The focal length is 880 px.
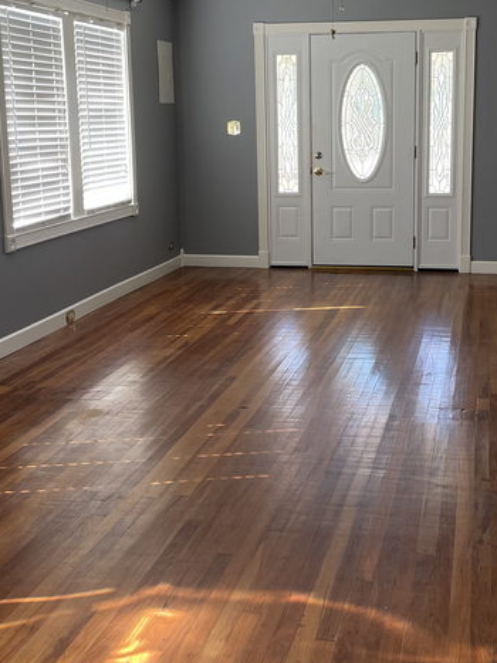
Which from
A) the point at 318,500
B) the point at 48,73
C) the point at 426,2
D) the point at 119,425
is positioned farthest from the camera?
the point at 426,2

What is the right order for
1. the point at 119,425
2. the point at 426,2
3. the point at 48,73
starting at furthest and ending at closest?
the point at 426,2, the point at 48,73, the point at 119,425

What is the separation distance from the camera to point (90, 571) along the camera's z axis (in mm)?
2969

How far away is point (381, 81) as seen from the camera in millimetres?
7776

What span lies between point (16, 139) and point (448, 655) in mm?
4240

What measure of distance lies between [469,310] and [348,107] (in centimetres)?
249

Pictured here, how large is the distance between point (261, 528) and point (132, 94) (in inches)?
193

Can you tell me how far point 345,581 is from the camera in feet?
9.29

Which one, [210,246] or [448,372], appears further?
[210,246]

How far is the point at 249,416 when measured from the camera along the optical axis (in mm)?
4363

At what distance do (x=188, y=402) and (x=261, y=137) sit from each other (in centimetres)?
417

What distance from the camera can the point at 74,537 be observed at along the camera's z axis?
3.21 meters

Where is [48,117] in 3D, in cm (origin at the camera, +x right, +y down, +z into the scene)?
(-133, -144, 591)

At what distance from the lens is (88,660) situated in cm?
249

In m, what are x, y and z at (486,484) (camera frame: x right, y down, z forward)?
(0.95, 0.61, 3.49)

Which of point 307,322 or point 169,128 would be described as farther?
point 169,128

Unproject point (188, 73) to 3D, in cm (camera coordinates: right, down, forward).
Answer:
(-56, -243, 818)

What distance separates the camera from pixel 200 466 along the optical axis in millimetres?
3783

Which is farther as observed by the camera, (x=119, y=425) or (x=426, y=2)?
(x=426, y=2)

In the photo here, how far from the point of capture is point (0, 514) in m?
3.40

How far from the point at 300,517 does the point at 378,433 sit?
911 mm

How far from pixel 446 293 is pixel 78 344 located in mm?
3039

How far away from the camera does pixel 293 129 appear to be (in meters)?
8.10
